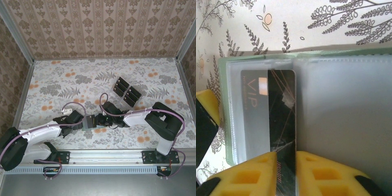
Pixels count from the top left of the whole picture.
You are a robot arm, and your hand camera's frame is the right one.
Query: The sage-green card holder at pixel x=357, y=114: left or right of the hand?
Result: right
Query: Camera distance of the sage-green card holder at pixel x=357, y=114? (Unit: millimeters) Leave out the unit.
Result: 73
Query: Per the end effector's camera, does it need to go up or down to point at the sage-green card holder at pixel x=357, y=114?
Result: up
